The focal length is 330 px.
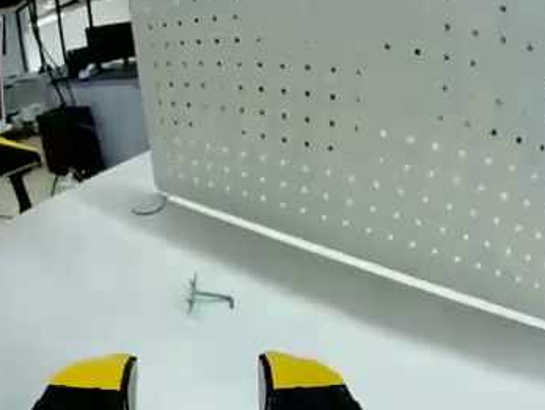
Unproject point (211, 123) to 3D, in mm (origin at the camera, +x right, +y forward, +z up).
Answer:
(-70, 381, 97)

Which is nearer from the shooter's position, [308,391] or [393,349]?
[308,391]

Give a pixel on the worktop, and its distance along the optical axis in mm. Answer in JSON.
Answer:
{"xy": [426, 379], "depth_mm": 236}

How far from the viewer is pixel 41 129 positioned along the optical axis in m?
2.178

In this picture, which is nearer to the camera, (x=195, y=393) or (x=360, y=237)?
(x=195, y=393)

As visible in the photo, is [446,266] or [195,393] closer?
[195,393]

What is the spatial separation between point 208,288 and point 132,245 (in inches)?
4.96

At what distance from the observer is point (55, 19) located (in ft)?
13.640

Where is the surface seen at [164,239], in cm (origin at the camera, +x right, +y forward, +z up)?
(-13.5, 40.1, -4.4)

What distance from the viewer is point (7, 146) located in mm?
151

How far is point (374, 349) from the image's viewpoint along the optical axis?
10.55 inches

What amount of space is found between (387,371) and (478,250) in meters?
0.145

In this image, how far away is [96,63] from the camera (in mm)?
2354

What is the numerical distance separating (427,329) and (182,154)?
14.23 inches

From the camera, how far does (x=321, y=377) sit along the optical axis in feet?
0.289

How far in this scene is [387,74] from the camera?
0.262 m

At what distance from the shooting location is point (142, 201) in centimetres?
47.9

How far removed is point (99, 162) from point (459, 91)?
267.2cm
